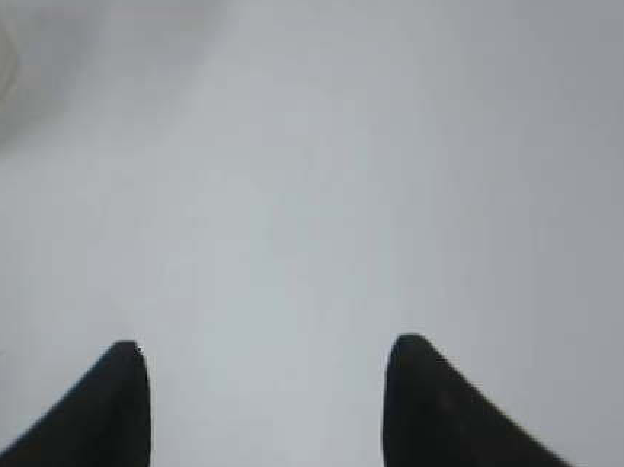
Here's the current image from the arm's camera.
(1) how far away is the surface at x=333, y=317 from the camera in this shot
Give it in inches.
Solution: 15.1 inches
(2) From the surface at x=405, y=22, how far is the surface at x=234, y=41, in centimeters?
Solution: 11.6 centimeters
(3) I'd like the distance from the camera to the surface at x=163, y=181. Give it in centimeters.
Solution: 42.8 centimeters
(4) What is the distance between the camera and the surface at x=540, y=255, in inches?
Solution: 15.8 inches
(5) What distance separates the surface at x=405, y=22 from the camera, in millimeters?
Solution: 492 millimeters
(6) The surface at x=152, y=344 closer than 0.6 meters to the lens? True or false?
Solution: true
